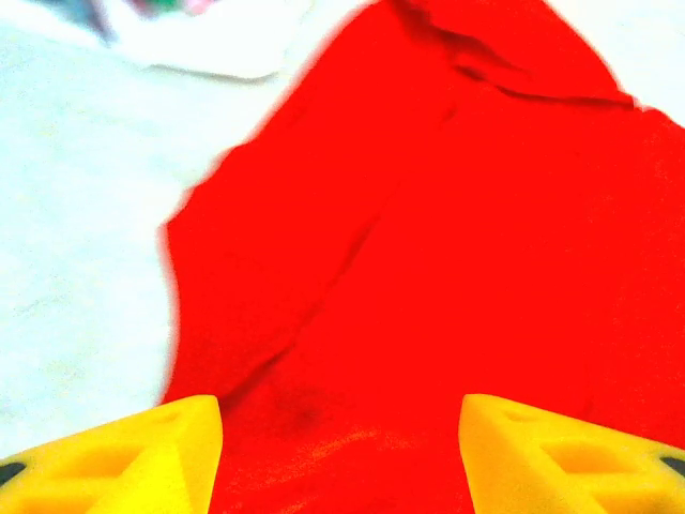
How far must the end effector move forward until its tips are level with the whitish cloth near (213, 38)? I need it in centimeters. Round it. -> 19 centimeters
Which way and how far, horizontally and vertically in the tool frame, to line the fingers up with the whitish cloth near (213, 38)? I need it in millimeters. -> left: 67 millimeters and up: 81 millimeters
